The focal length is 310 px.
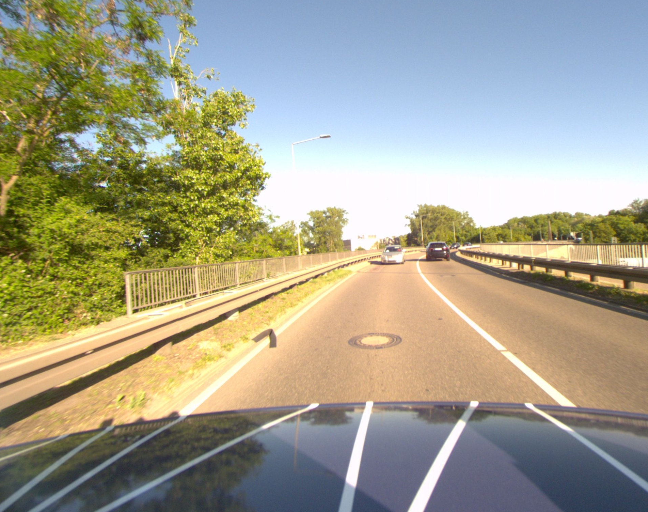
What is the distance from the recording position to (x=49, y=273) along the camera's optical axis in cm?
790

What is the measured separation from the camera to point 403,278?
46.0 ft

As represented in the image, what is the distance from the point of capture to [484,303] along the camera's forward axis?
7.62 metres

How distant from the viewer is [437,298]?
8590 millimetres

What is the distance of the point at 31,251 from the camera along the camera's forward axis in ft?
24.7

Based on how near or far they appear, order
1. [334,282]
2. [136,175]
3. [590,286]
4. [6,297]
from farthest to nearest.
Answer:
[136,175], [334,282], [590,286], [6,297]

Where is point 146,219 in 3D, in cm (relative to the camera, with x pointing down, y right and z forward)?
(-148, -688, 1359)

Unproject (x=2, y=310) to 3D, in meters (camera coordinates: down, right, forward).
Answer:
(1.01, -5.86, 6.81)

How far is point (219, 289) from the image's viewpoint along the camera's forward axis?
11.5m

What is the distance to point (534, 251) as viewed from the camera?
58.5 feet

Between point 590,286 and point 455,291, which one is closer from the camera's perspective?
point 590,286

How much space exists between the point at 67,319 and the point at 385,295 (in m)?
7.71

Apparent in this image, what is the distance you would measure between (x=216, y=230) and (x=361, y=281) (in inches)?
248

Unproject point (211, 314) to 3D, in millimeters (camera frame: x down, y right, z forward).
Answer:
(909, -1693, 5222)

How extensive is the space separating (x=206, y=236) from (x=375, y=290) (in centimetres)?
606

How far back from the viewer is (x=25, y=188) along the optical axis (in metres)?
7.62

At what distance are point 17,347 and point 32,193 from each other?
3.55m

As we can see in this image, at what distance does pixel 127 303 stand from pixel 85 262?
1.82 metres

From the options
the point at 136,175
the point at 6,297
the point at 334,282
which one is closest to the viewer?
the point at 6,297

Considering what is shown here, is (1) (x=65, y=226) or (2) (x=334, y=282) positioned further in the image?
(2) (x=334, y=282)

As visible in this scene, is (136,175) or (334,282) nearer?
(334,282)

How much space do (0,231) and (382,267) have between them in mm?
16486

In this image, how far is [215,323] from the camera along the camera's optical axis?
5.37 meters
